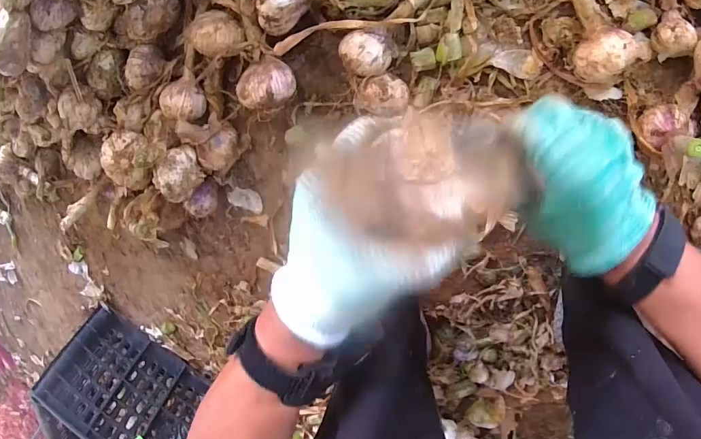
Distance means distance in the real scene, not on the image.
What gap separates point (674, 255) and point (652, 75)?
214 mm

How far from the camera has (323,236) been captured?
18.4 cm

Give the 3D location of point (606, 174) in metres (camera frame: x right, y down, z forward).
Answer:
(0.123, -0.023, 0.175)

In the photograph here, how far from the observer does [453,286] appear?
443 millimetres

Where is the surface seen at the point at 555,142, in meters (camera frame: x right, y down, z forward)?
(0.098, -0.038, 0.182)

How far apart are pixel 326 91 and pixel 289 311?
24.6cm

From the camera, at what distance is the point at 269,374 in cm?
21.8

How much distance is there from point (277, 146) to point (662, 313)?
0.362m

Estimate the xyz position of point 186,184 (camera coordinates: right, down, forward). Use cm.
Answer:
(-16.2, -3.2, 38.5)

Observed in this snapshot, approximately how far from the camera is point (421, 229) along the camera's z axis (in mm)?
166

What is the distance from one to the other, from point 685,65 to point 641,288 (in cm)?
25.4

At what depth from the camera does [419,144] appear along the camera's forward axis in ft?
0.584

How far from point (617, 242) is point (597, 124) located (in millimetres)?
67

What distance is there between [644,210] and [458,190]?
12.2 cm

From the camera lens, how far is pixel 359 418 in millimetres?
234

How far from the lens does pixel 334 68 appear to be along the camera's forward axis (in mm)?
379

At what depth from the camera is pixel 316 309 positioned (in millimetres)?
192

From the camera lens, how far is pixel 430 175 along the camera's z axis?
0.176 metres
